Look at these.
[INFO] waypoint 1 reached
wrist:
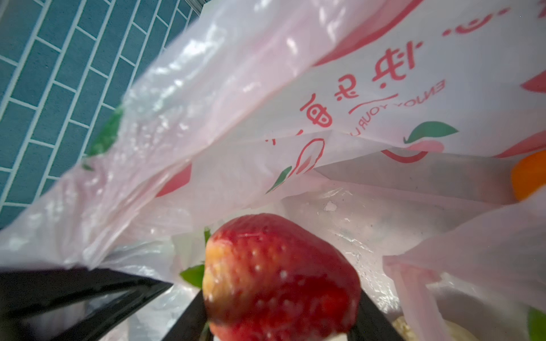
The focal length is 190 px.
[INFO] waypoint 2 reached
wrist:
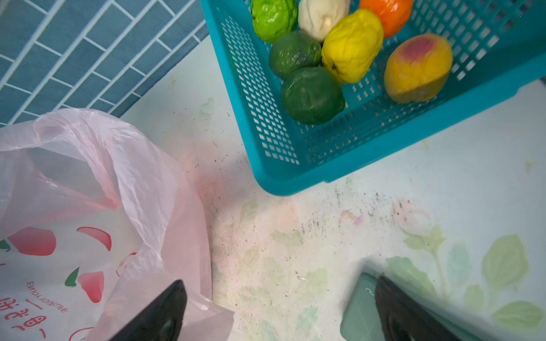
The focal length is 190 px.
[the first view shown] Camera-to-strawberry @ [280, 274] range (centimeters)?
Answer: 6.3 centimetres.
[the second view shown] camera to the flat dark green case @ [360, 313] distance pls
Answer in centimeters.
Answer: 21.2 centimetres.
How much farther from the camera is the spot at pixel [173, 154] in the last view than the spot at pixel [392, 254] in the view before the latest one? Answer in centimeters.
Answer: 19.7 centimetres.
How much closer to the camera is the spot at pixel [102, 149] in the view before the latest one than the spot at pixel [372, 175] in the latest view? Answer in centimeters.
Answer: 19.8 centimetres.
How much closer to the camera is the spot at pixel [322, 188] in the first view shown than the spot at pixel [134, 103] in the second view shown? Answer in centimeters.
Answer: 25.9 centimetres.
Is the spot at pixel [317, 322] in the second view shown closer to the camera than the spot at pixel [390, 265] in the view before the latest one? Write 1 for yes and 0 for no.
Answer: 0
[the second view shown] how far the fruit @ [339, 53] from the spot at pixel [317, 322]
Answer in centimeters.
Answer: 31.6 centimetres.
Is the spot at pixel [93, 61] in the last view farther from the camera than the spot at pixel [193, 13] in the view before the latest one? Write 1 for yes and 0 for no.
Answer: 0
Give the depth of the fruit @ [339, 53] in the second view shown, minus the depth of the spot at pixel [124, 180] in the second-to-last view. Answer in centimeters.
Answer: 17.2 centimetres.
